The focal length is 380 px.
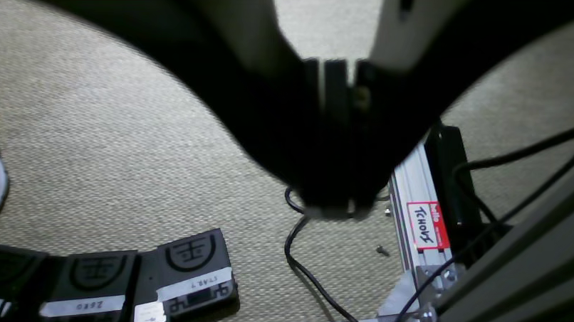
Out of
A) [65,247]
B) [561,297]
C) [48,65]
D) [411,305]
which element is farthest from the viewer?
[48,65]

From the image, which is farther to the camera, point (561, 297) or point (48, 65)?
point (48, 65)

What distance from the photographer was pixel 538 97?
31.88 inches

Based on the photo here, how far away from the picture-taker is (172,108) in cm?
79.6

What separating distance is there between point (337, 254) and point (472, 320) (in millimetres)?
287

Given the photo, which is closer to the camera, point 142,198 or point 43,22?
point 142,198

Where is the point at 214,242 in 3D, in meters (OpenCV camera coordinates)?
(-0.111, 0.125, 0.609)

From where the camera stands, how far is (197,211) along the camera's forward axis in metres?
0.668

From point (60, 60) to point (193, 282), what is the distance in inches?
23.23

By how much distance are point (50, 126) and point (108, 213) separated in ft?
0.766

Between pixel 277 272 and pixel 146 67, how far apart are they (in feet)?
1.755

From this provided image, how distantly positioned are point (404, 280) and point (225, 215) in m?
0.310

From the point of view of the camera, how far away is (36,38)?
90.1 centimetres

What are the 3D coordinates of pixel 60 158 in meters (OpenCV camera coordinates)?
(-0.395, -0.006, 0.732)

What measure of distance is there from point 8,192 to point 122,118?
213 millimetres

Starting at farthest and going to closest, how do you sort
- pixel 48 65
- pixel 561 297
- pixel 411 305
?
1. pixel 48 65
2. pixel 411 305
3. pixel 561 297

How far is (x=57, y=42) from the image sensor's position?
894 mm

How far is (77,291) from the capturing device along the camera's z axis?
58.2 centimetres

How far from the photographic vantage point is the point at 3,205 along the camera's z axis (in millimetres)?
685

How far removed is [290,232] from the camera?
0.646 metres

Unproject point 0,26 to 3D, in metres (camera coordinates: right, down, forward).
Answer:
(-0.626, -0.297, 0.919)

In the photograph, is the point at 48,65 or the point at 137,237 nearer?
the point at 137,237

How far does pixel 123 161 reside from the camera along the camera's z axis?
728 millimetres
